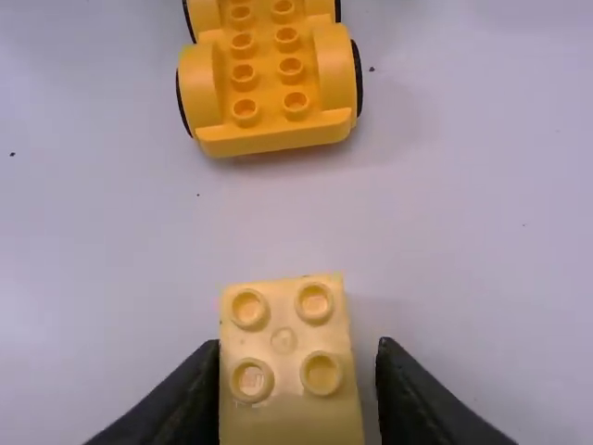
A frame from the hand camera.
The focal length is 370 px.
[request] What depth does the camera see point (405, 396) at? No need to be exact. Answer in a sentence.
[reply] It's about 0.07 m away.
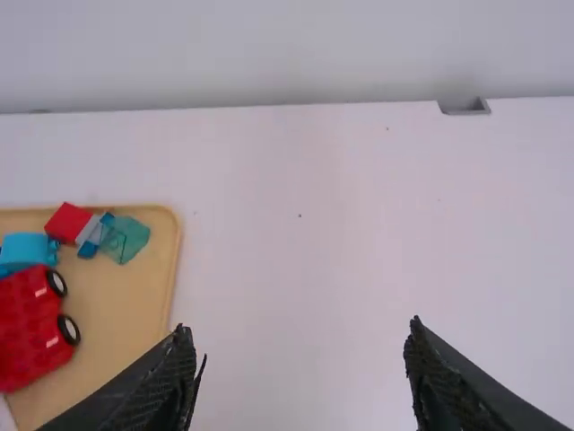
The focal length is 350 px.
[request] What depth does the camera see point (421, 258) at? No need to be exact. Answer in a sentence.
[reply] It's about 0.34 m away.
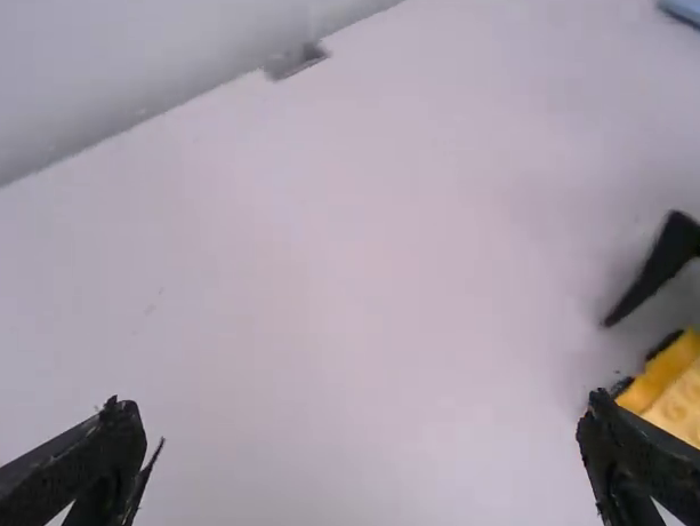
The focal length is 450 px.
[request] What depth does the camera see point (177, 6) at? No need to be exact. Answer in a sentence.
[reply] It's about 0.38 m away.
